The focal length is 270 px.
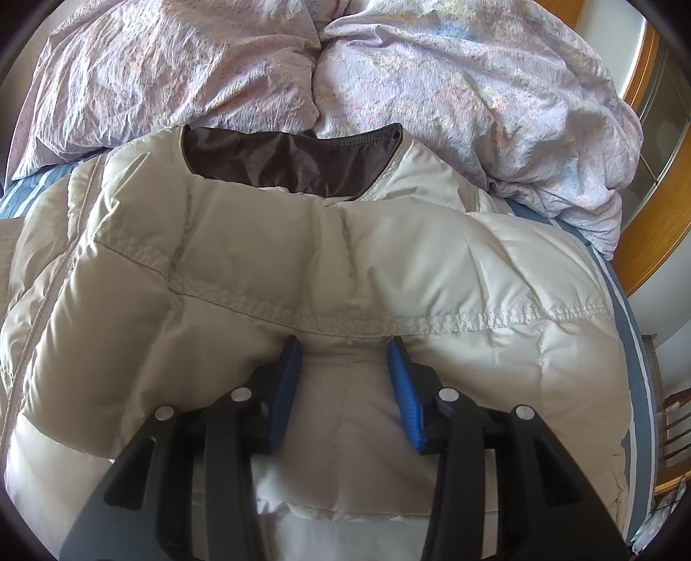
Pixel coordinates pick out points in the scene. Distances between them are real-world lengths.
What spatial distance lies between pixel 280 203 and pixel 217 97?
167 mm

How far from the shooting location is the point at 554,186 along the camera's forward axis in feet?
0.902

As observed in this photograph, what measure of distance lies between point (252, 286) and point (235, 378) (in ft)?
0.124

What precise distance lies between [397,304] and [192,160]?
0.187 metres

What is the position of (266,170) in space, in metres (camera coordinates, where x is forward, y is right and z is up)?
(0.185, -0.060, 0.086)

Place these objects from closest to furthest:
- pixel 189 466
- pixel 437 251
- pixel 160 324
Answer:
1. pixel 189 466
2. pixel 160 324
3. pixel 437 251

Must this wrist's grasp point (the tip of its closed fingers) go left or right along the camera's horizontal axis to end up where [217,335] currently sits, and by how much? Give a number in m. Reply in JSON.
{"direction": "left", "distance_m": 0.048}

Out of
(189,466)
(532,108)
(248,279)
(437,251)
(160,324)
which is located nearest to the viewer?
(189,466)

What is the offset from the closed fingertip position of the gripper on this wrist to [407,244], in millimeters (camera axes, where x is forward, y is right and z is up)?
(4, 31, 56)

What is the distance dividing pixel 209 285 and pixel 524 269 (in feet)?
0.539

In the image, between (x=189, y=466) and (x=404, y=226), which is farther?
(x=404, y=226)

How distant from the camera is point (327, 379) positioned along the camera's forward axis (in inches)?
4.18

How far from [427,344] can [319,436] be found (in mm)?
63

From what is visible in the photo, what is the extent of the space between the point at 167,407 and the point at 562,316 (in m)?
0.189

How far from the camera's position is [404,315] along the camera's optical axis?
12.2 cm

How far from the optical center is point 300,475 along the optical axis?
76 millimetres

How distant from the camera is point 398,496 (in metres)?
0.074

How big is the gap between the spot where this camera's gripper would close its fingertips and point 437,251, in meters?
0.070

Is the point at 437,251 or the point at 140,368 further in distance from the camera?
the point at 437,251

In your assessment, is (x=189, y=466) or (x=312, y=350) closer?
(x=189, y=466)

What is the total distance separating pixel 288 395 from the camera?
3.31 inches

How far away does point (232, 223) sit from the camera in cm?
10.7

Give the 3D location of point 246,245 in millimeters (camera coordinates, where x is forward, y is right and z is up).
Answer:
(106, -41, 15)

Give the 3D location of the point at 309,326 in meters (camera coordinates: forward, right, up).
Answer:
(0.114, -0.015, -0.019)

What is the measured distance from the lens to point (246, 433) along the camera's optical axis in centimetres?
6.2

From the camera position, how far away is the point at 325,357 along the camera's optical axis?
113mm

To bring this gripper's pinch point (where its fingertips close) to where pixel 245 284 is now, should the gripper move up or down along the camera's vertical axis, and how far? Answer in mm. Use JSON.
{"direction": "up", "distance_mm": 36}
